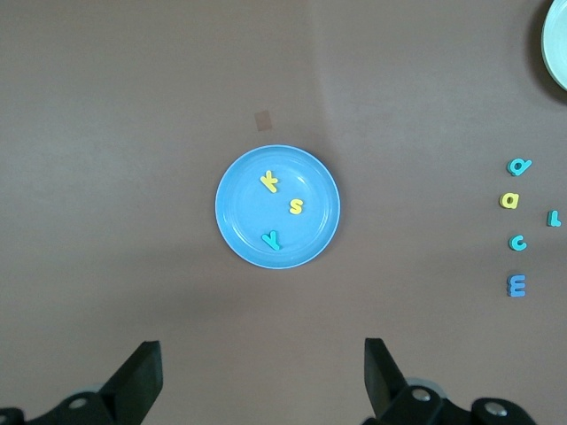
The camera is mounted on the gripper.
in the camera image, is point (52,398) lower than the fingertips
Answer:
Yes.
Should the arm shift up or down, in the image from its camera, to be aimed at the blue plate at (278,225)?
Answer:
Up.
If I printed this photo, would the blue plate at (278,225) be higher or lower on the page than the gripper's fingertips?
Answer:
Higher.
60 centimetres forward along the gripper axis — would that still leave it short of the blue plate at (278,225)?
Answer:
No.
